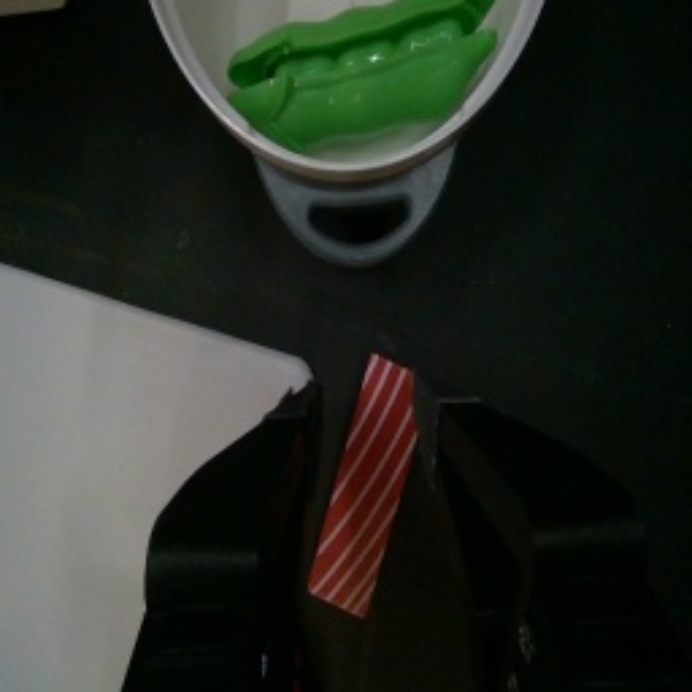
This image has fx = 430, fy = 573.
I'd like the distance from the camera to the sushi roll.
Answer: I'd need a view that shows the sushi roll, and this one doesn't.
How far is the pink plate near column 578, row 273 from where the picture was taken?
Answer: I can't see the pink plate here.
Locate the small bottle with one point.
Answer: This photo doesn't show any small bottle.
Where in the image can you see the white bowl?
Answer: column 347, row 195
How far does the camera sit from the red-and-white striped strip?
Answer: 0.163 m
